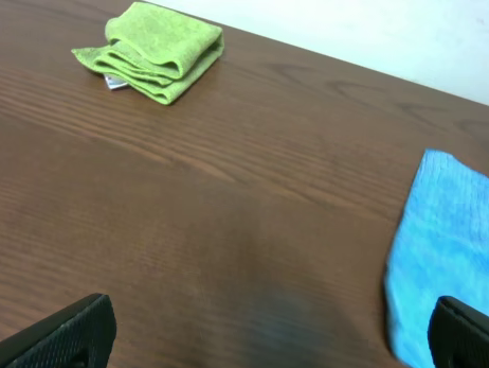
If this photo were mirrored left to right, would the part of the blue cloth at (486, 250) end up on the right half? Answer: No.
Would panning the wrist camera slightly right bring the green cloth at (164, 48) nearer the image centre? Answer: No.
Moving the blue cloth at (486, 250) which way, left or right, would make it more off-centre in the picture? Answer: Right.
